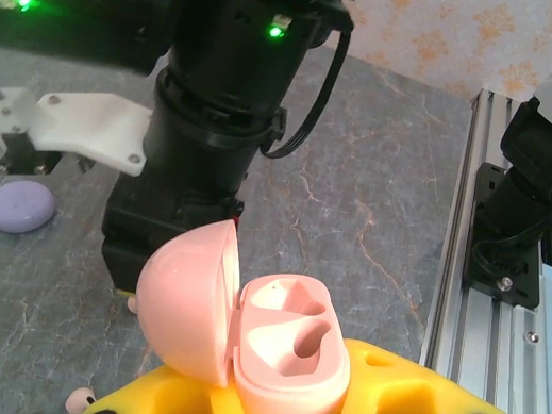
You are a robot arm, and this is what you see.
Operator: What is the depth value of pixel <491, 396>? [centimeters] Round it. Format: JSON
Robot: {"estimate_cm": 31}
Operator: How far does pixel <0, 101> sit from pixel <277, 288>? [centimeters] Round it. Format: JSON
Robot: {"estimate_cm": 17}
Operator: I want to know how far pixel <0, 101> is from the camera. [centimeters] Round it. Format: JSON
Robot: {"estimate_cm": 19}
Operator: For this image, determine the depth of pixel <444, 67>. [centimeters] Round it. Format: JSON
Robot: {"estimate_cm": 67}
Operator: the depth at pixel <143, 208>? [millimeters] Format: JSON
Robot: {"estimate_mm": 201}
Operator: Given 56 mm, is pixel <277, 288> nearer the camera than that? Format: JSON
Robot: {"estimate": false}
